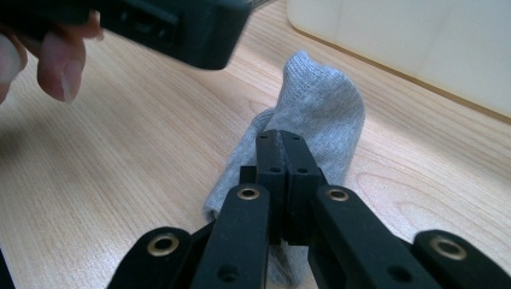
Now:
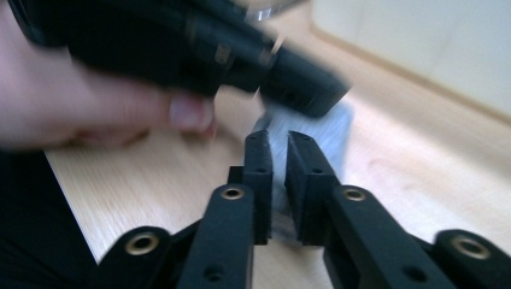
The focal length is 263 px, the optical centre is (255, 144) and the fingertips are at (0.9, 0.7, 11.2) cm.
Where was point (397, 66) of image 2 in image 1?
[383, 62]
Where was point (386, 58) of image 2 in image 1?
[371, 54]
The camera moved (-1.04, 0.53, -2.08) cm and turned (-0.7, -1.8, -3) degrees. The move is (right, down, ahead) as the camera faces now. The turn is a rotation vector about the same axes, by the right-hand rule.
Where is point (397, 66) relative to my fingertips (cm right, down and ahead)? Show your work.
Match in image 1: (383, 62)
Lens distortion: small
Without the rotation = (383, 62) rotated by (0.7, 1.8, 3) degrees = (398, 64)
Shift in y = 64 - 66 = -2 px, too small to triangulate
Depth by eye ≈ 18.7 cm
Right of the camera = (x - centre x) · depth / focal length = (397 - 255) · 18.7 / 263 = 10.1 cm
Down from the camera = (y - centre y) · depth / focal length = (66 - 144) · 18.7 / 263 = -5.5 cm
From the fingertips = (right, down, depth) - fingertips = (10.1, -5.5, 18.7) - (0.9, 0.7, 11.2) = (9.2, -6.2, 7.5) cm
Between the fingers? no
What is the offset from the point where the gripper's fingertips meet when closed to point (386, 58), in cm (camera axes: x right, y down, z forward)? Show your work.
Match in image 1: (371, 54)
Lens distortion: small
Without the rotation = (371, 54) rotated by (0.7, 1.8, 3) degrees = (386, 56)
Shift in y = 56 - 58 = -2 px, too small to triangulate
Depth by eye ≈ 18.9 cm
Right of the camera = (x - centre x) · depth / focal length = (386 - 255) · 18.9 / 263 = 9.4 cm
Down from the camera = (y - centre y) · depth / focal length = (58 - 144) · 18.9 / 263 = -6.2 cm
From the fingertips = (right, down, depth) - fingertips = (9.4, -6.2, 18.9) - (0.9, 0.7, 11.2) = (8.5, -6.9, 7.7) cm
Between the fingers? no
